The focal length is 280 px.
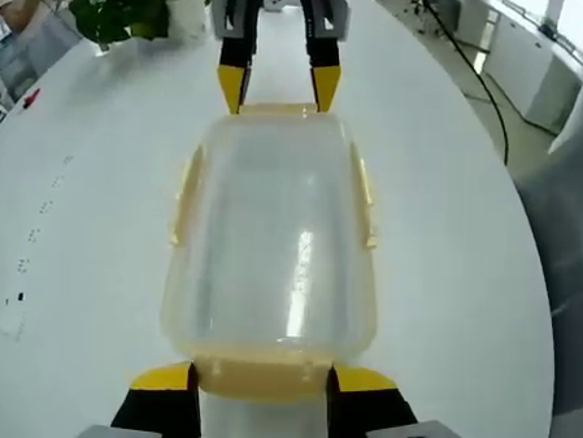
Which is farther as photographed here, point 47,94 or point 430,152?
point 47,94

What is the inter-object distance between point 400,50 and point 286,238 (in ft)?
1.573

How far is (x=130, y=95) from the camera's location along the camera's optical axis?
14.75 inches

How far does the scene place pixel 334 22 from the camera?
15.8 centimetres

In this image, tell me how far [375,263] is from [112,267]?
9.44 inches

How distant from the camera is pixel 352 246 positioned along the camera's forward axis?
208 mm

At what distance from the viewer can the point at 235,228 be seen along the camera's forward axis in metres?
0.217

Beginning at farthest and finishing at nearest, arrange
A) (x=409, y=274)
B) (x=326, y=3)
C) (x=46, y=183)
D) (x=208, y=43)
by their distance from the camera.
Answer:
(x=208, y=43) > (x=46, y=183) > (x=409, y=274) > (x=326, y=3)

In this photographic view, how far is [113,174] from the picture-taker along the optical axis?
27.9cm

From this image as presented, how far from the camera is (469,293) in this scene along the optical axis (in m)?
0.204

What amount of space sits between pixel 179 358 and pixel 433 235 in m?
0.240

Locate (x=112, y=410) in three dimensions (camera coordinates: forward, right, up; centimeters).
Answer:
(15.0, -14.4, -15.7)

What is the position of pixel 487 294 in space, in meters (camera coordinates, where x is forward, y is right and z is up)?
(0.202, 0.185, -0.065)

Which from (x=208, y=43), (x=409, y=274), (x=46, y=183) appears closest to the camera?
(x=409, y=274)

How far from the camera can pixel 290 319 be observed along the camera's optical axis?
0.181 meters

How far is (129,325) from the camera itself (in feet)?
0.625

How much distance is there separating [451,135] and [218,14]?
0.304 metres

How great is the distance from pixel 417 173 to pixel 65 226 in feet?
1.324

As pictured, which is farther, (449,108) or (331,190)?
(449,108)

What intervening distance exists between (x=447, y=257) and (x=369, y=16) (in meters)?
0.669

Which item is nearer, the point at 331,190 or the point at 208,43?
the point at 331,190

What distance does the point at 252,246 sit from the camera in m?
0.209

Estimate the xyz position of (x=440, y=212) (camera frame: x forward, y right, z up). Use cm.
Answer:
(24.7, 15.0, 0.8)
